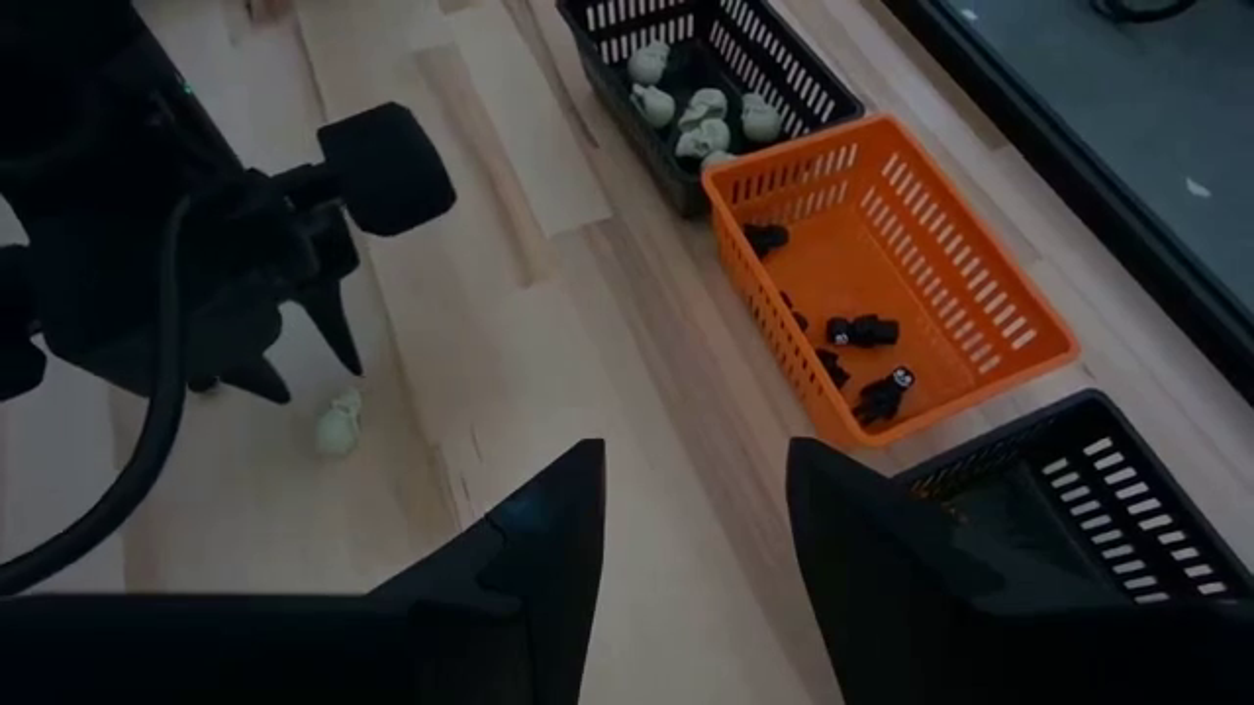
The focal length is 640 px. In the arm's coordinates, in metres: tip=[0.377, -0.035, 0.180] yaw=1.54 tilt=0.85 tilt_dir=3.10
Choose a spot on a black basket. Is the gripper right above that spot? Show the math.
Black basket: at (737, 51)
Where the gripper would land: (651, 606)
Offset right in the picture ~ 0.059 m
Offset up in the picture ~ 0.327 m
Picture right, in the arm's axes = (cos(yaw), sin(yaw)) = (cos(1.54), sin(1.54)) = (0.031, 1.000)
Picture up, in the arm's axes = (-sin(yaw), cos(yaw)) = (-1.000, 0.031)
Move = offset right * picture right + offset up * picture up = 0.059 * (0.031, 1.000) + 0.327 * (-1.000, 0.031) = (-0.325, 0.069) m
New position = tip + move = (0.377, -0.035) + (-0.325, 0.069) = (0.052, 0.034) m
Distance to move = sqrt((-0.325)**2 + 0.069**2) = 0.332 m
Lined up (within 0.02 m)? 0.332 >= 0.02, so no
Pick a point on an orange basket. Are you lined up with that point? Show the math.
Orange basket: at (890, 253)
Where the gripper would land: (651, 606)
Offset right in the picture ~ 0.134 m
Offset up in the picture ~ 0.182 m
Picture right, in the arm's axes = (cos(yaw), sin(yaw)) = (cos(1.54), sin(1.54)) = (0.031, 1.000)
Picture up, in the arm's axes = (-sin(yaw), cos(yaw)) = (-1.000, 0.031)
Move = offset right * picture right + offset up * picture up = 0.134 * (0.031, 1.000) + 0.182 * (-1.000, 0.031) = (-0.178, 0.140) m
New position = tip + move = (0.377, -0.035) + (-0.178, 0.140) = (0.199, 0.105) m
Distance to move = sqrt((-0.178)**2 + 0.140**2) = 0.226 m
Lined up (within 0.02 m)? 0.226 >= 0.02, so no
